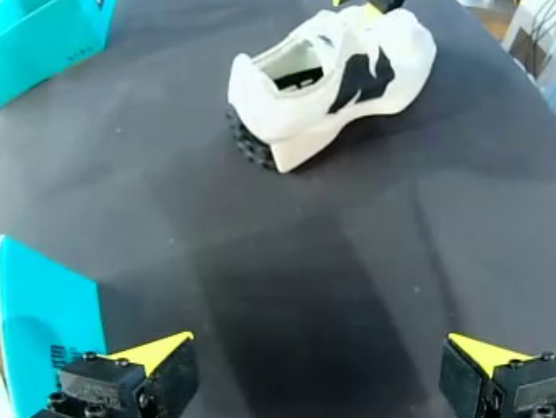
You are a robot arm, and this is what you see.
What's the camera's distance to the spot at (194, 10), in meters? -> 0.526 meters
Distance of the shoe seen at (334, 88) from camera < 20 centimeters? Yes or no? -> No
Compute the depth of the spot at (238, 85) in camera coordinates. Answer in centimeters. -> 29.3 centimeters
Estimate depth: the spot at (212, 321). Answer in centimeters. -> 30.8 centimeters
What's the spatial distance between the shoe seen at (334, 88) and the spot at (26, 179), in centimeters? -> 44.4 centimeters
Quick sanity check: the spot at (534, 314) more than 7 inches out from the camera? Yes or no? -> Yes
